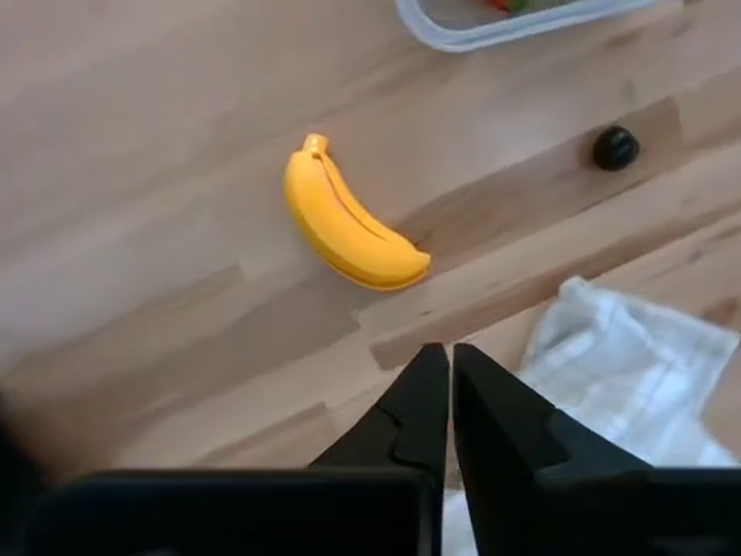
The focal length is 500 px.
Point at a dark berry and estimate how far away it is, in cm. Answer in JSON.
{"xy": [616, 147], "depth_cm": 28.3}
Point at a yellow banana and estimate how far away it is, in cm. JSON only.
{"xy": [351, 233], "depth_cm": 26.1}
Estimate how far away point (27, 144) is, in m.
0.255
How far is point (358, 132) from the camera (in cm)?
27.7
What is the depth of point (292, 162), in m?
0.254
